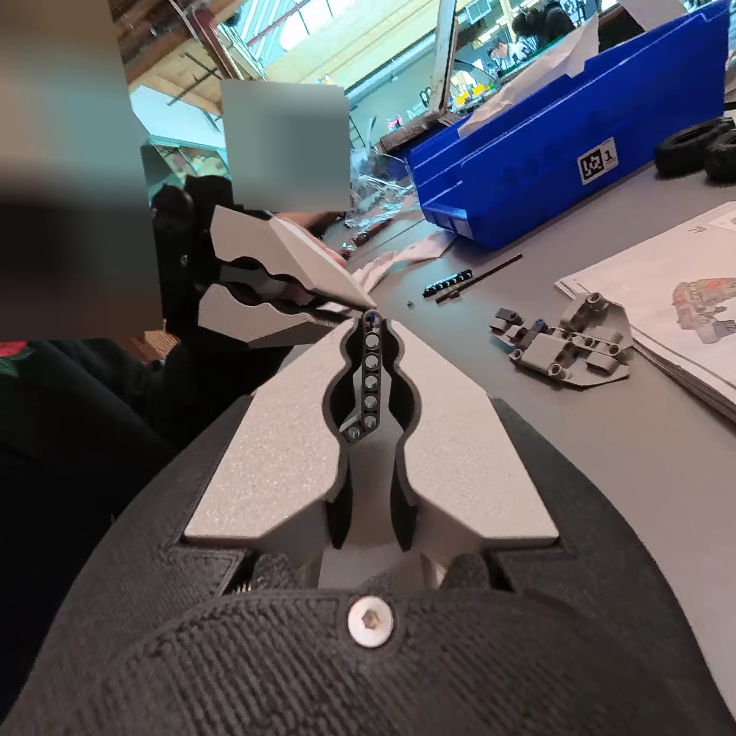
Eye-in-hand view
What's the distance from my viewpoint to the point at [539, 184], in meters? 0.387 meters.
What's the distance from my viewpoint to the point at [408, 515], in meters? 0.072 meters.
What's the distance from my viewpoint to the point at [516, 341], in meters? 0.255 meters.
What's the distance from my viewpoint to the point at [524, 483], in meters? 0.073 meters.
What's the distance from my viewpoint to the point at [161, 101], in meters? 4.831 meters.
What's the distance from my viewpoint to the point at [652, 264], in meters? 0.252 meters.
